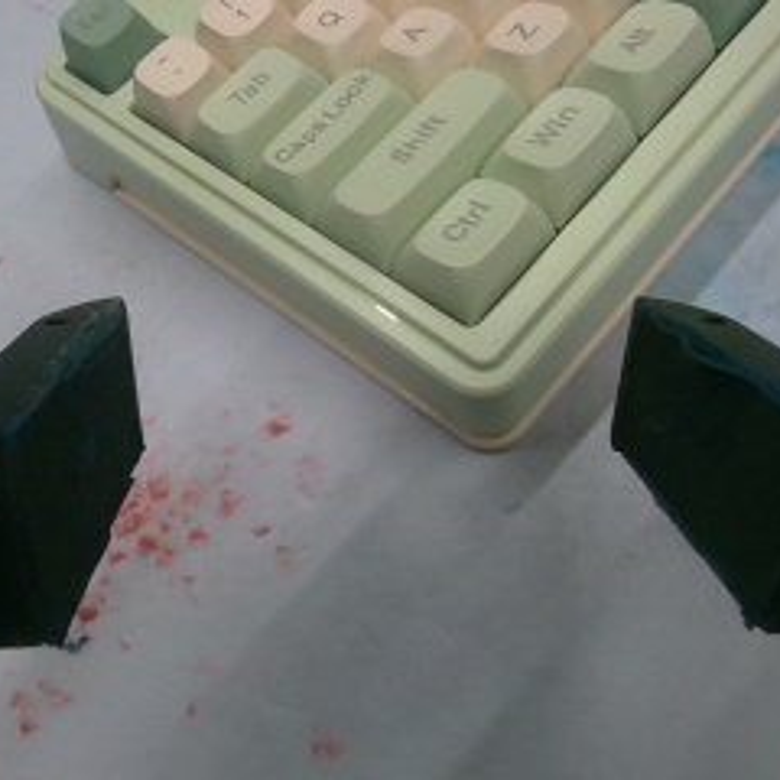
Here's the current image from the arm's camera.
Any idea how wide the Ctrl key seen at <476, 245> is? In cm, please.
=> About 2 cm.
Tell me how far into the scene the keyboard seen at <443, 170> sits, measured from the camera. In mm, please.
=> I'd say 121 mm.
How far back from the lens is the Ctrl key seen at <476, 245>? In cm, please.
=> Roughly 11 cm.
